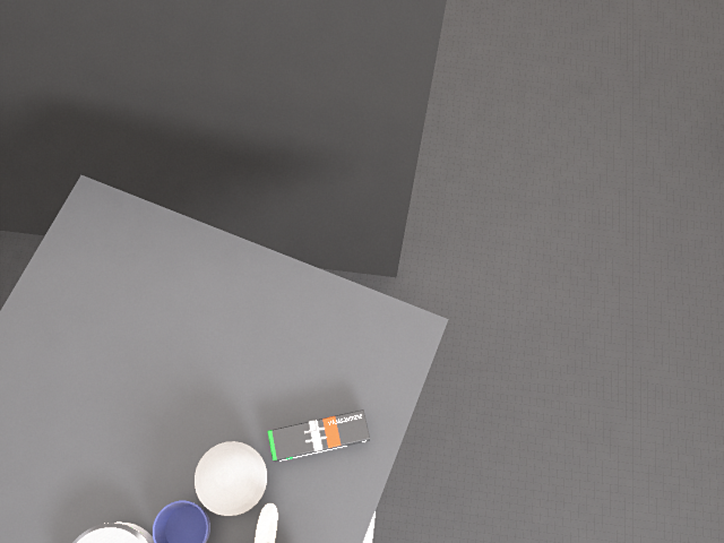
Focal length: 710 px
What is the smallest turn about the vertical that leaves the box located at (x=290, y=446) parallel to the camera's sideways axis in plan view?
Approx. 12 degrees.
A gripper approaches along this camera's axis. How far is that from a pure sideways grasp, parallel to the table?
Approx. 71 degrees.
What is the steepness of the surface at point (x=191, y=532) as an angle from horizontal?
Approx. 0 degrees.
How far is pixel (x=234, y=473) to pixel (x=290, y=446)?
Approx. 66 mm.
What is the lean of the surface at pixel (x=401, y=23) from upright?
Approx. 0 degrees.
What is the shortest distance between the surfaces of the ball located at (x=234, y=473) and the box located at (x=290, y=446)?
Approx. 8 mm.
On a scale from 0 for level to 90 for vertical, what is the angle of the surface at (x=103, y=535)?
Approx. 0 degrees.
